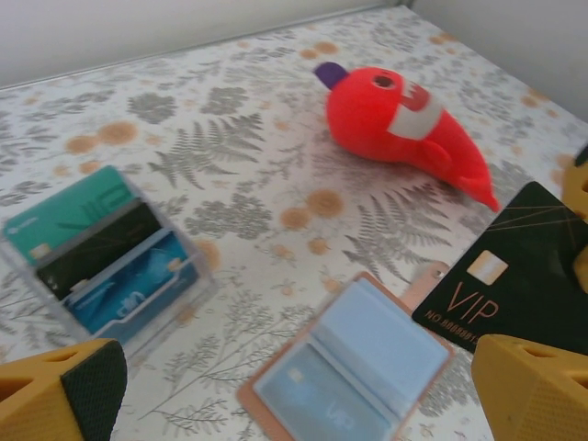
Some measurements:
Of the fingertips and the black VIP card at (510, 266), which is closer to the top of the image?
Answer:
The black VIP card at (510, 266) is nearer the top of the image than the fingertips.
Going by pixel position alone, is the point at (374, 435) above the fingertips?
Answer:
No.
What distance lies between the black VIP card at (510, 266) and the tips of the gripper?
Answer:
7.1 centimetres away.
